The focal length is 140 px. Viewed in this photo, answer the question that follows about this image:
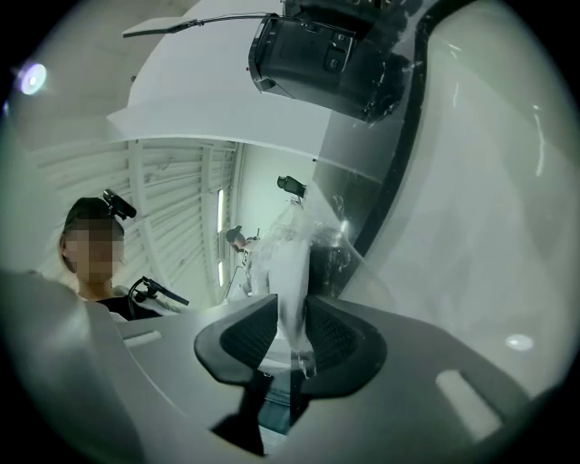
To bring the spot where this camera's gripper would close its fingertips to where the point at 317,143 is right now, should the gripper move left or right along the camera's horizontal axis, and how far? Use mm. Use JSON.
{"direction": "right", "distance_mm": 125}

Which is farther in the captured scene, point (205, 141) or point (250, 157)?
point (250, 157)

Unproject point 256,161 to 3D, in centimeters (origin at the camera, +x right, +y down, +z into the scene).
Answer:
(-104.3, -197.3, 373.9)

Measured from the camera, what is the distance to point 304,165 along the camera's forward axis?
3.81 m

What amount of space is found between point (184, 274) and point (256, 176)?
10.771 ft

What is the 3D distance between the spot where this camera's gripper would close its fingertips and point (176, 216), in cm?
296.1

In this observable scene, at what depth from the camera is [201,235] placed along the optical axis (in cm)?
317.6

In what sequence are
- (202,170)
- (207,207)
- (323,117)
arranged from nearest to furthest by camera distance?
(323,117) < (202,170) < (207,207)

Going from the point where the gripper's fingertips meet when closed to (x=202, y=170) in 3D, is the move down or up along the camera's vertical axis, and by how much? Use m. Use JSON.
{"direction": "up", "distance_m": 1.286}

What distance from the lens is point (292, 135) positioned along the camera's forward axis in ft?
1.83

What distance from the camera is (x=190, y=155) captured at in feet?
6.64

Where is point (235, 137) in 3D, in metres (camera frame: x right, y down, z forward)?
(-0.273, -0.437, 0.556)

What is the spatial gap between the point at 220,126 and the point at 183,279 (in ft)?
11.32

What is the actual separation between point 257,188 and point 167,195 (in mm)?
2604

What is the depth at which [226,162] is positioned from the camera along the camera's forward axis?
11.081ft

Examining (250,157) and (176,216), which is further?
(250,157)

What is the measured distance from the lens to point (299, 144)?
0.57 metres

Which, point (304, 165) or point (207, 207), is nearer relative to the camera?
point (207, 207)

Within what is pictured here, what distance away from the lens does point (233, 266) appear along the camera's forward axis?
488.1 cm

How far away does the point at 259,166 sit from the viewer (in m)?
3.80

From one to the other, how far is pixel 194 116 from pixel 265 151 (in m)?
3.56

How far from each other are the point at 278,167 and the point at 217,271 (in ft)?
12.63

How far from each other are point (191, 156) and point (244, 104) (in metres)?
2.42

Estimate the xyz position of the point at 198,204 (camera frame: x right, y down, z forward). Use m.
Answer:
(-2.158, -0.554, 2.751)

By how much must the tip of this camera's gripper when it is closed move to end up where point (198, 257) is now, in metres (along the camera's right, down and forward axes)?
(-2.504, 0.736, 3.119)

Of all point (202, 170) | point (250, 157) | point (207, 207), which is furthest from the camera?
point (250, 157)

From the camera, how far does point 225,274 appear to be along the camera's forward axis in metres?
4.59
